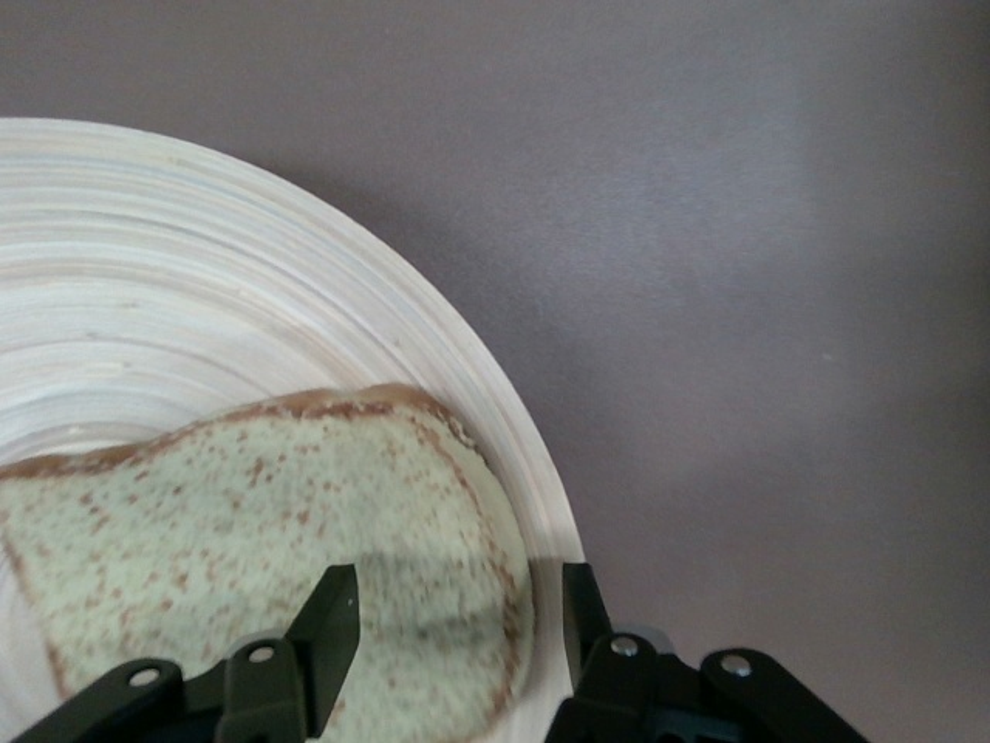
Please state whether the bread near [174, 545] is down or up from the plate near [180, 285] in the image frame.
down
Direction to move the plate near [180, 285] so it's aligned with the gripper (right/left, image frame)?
right
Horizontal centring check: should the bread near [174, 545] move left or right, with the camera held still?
right
